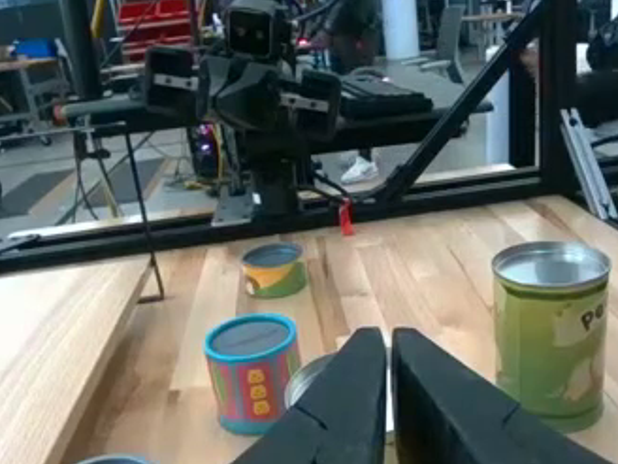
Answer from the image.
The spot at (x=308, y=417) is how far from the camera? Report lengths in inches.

Depth: 2.8 in.

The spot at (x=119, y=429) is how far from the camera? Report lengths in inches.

Depth: 16.6 in.

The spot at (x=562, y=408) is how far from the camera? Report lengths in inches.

Depth: 13.9 in.

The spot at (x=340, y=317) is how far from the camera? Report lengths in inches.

Depth: 21.1 in.

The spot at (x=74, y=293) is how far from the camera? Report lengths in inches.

Depth: 21.7 in.

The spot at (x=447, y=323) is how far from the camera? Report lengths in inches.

Depth: 19.7 in.

